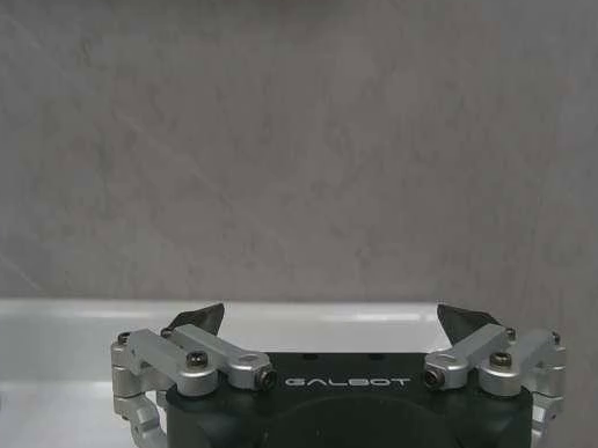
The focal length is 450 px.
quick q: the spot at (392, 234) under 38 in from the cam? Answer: yes
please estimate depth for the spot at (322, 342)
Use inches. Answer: 15.8 in
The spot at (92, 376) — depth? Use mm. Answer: 404 mm
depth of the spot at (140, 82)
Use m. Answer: 0.352 m
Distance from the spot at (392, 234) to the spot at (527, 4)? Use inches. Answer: 8.6 in
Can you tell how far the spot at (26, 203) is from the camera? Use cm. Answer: 37.8 cm
